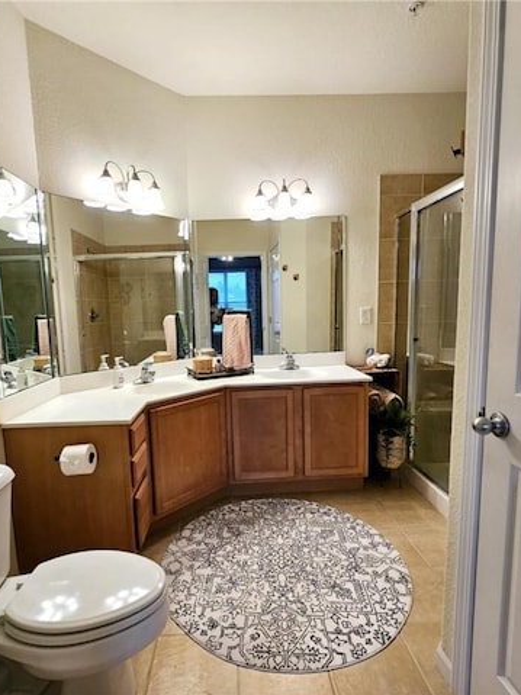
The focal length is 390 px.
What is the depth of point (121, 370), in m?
2.278
